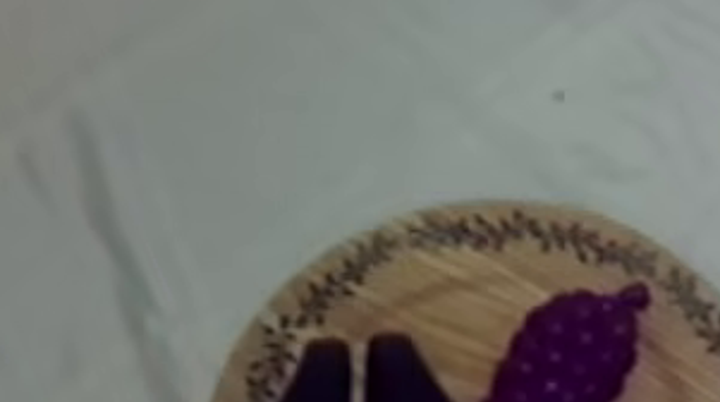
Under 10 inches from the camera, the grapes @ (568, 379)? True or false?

False

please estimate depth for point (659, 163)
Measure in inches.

24.0 inches

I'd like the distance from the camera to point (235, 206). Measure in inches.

25.2 inches

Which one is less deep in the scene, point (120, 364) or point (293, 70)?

Point (120, 364)

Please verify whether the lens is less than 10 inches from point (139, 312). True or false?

False

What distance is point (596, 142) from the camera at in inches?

24.7 inches

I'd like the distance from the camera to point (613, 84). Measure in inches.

25.8 inches

